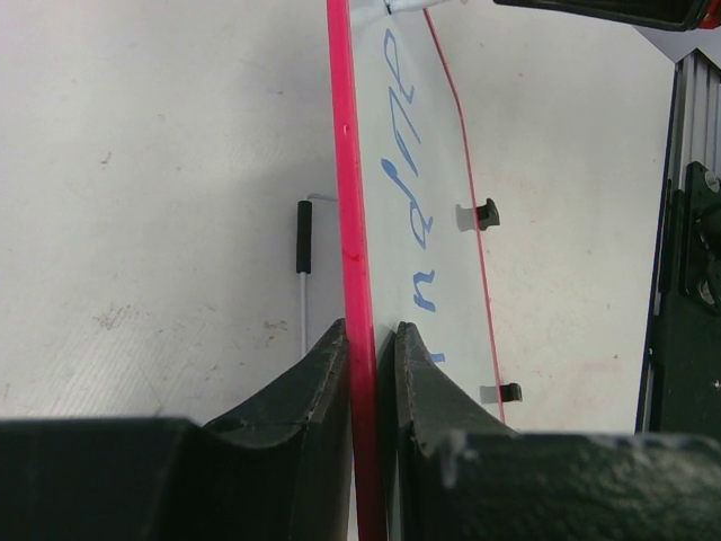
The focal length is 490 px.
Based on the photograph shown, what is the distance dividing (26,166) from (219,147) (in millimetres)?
115

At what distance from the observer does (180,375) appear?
307mm

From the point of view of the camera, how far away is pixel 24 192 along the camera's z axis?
0.986 ft

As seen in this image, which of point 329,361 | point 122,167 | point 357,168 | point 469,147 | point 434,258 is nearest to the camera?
point 329,361

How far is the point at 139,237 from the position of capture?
0.319 metres

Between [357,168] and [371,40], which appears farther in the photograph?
[371,40]

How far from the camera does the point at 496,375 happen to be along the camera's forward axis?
0.397m

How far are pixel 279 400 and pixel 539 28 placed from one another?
0.595 meters

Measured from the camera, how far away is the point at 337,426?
3.86 inches

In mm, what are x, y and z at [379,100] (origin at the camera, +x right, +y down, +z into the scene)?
(7, -60, 174)

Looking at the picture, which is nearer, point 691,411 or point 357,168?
point 357,168

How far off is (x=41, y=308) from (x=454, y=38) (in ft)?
1.395

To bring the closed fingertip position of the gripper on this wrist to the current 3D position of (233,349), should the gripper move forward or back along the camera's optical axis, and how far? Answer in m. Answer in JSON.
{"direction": "forward", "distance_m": 0.174}

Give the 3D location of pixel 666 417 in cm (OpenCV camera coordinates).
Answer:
(30.3, 14.6, 45.7)

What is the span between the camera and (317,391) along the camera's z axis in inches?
3.58

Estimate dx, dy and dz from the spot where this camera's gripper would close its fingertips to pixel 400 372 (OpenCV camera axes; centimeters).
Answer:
(0.4, 0.3, -4.6)

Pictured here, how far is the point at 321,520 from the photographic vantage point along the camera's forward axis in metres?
0.079

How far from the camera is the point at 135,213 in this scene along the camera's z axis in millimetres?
322

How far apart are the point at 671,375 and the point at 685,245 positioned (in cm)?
16.3

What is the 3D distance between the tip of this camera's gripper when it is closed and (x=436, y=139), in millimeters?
165

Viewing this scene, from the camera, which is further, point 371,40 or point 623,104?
point 623,104

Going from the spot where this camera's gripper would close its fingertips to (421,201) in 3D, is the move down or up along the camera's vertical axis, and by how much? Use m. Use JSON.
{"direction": "up", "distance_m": 0.049}

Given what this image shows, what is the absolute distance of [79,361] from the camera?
0.945 ft

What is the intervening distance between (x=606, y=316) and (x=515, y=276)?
4.62 inches

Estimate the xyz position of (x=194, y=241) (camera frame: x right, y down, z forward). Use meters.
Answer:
(-0.110, -0.019, 0.332)

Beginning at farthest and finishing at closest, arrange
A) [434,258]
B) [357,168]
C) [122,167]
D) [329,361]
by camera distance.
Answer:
[122,167], [434,258], [357,168], [329,361]

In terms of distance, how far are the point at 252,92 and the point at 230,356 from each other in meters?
0.200
